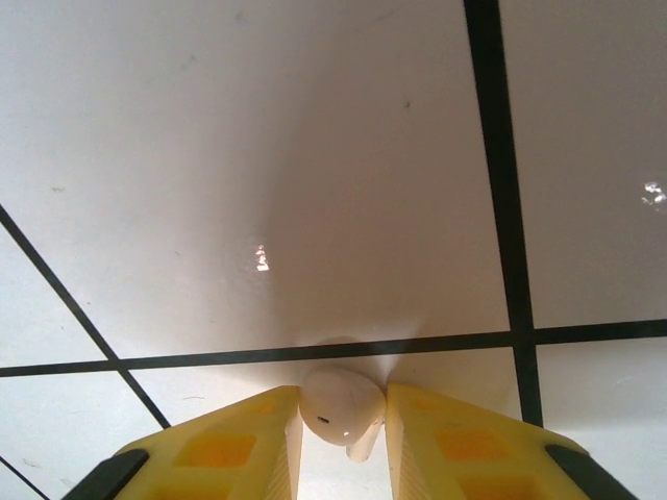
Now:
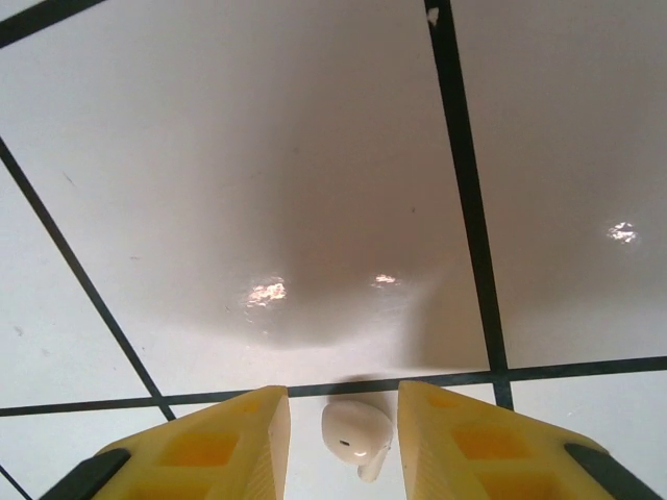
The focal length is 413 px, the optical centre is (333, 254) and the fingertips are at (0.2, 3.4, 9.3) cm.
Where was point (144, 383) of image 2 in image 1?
[97, 345]
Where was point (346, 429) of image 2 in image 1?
[330, 405]
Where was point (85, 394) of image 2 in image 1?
[36, 356]
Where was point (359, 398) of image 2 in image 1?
[347, 365]
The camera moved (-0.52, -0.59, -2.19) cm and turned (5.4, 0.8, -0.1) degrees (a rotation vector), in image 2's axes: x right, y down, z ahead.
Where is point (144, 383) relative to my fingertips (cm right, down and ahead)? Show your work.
Same point in image 1: (97, 345)
Lens distortion: small
Without the rotation = (97, 345) rotated by (-5.4, -0.8, 0.1) degrees = (83, 387)
Shift in x = 83 - 144 = -61 px
Pixels from centre = 83 - 333 = -250 px
Depth = (focal length * move right - pixels from centre * move ahead) / shift = (413 * (-0.52) - (-250) * (-2.19)) / (-61) = (-214.76 - 547.5) / (-61) = -762.26 / (-61) = 12.5 cm
Right of the camera = (x - centre x) * depth / focal length = (144 - 333) * 12.5 / 413 = -5.7 cm
Down from the camera = (y - centre y) * depth / focal length = (383 - 254) * 12.5 / 413 = 3.9 cm
Offset = (right, down, depth) - fingertips = (-5.7, 3.9, 12.5) - (0.2, 3.4, 9.3) = (-5.9, 0.5, 3.2) cm
Between the fingers? no
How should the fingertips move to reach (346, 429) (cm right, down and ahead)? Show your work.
Same point in image 1: (330, 405)
Lens distortion: small
Without the rotation = (330, 405) rotated by (-5.4, -0.8, 0.1) degrees = (324, 451)
Shift in x = 324 - 346 = -22 px
Pixels from centre = 324 - 333 = -9 px
Depth = (focal length * move right - pixels from centre * move ahead) / shift = (413 * (-0.52) - (-9) * (-2.19)) / (-22) = (-214.76 - 19.71) / (-22) = -234.47 / (-22) = 10.7 cm
Right of the camera = (x - centre x) * depth / focal length = (346 - 333) * 10.7 / 413 = 0.3 cm
Down from the camera = (y - centre y) * depth / focal length = (429 - 254) * 10.7 / 413 = 4.5 cm
Offset = (right, down, depth) - fingertips = (0.3, 4.5, 10.7) - (0.2, 3.4, 9.3) = (0.1, 1.1, 1.4) cm
Between the fingers? maybe
